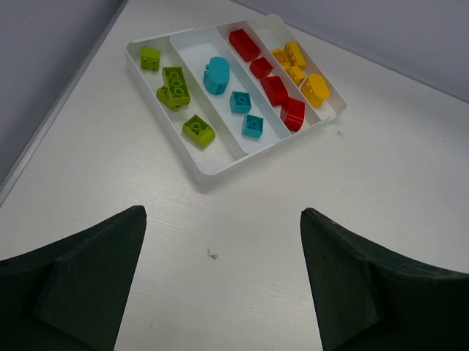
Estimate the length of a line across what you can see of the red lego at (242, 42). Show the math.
Physical size: about 7.0 cm
Opposite edges: (233, 31), (255, 58)
Apparent size = sqrt((255 - 233)^2 + (58 - 31)^2) = 35 px
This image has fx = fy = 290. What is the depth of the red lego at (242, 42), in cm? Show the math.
Depth = focal length * physical size / apparent size = 290 * 7.0 / 35 = 58.0 cm
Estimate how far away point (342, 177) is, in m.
0.531
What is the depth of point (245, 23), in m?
0.578
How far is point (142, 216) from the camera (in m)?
0.147
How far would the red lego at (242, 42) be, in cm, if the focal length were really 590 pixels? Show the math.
Depth = focal length * physical size / apparent size = 590 * 7.0 / 35 = 118.0 cm
